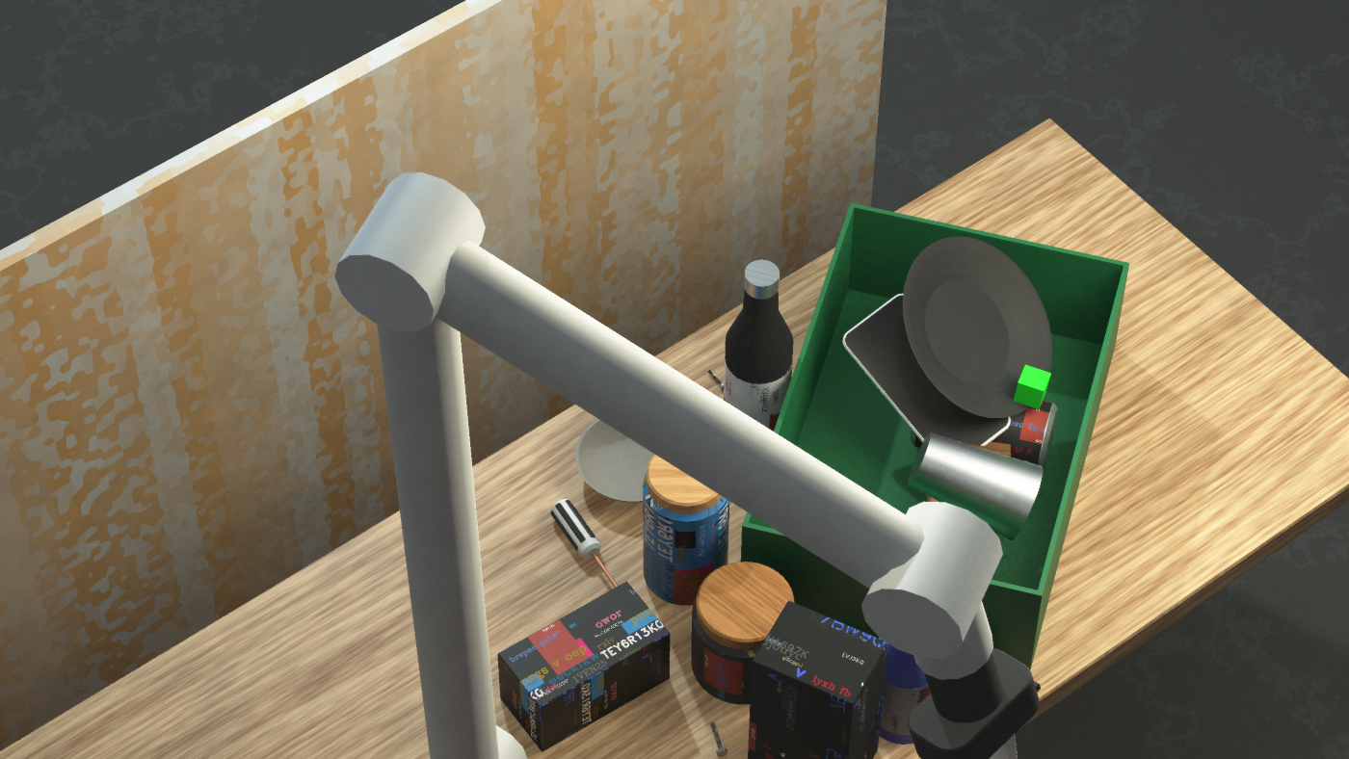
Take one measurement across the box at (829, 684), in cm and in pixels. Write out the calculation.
True size ≈ 11.0 cm
Endpoints: (752, 677), (882, 690)
Apparent size = √((882 − 752)² + (690 − 677)²) = 131 px
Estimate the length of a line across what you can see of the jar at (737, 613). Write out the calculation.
True size ≈ 11.8 cm
Endpoints: (704, 688), (760, 564)
Apparent size = √((760 − 704)² + (688 − 564)²) = 136 px
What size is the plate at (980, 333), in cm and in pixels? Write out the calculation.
True size ≈ 16.9 cm
Endpoints: (934, 242), (1020, 412)
Apparent size = √((1020 − 934)² + (412 − 242)²) = 191 px
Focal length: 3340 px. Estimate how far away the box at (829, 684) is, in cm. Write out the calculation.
Distance from the camera = focal length × true size / apparent size = 3340 × 11.0 / 131 = 280.5 cm
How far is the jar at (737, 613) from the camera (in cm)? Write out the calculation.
Distance from the camera = focal length × true size / apparent size = 3340 × 11.8 / 136 = 289.8 cm
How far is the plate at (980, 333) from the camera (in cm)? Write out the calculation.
Distance from the camera = focal length × true size / apparent size = 3340 × 16.9 / 191 = 295.5 cm
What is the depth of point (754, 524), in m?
2.839
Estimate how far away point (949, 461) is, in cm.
287.9
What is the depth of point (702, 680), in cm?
286.2
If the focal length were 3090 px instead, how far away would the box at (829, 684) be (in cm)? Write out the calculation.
Distance from the camera = focal length × true size / apparent size = 3090 × 11.0 / 131 = 259.5 cm
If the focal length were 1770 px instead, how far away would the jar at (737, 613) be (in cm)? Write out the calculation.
Distance from the camera = focal length × true size / apparent size = 1770 × 11.8 / 136 = 153.6 cm
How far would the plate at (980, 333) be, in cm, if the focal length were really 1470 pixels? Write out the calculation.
Distance from the camera = focal length × true size / apparent size = 1470 × 16.9 / 191 = 130.1 cm
